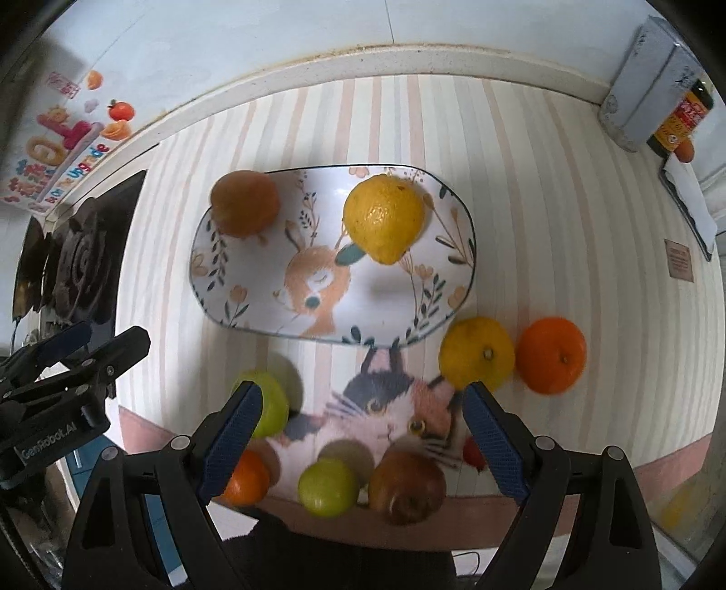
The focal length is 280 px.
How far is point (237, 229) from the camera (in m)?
0.227
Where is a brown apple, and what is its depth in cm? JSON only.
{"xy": [405, 486], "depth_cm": 17.3}
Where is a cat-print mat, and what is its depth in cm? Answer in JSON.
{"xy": [389, 408], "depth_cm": 23.2}
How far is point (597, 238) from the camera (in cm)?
20.3
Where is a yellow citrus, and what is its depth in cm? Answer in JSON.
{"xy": [384, 218], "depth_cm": 18.5}
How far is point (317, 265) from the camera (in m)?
0.250
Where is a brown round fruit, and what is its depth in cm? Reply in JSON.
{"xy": [245, 204], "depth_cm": 21.4}
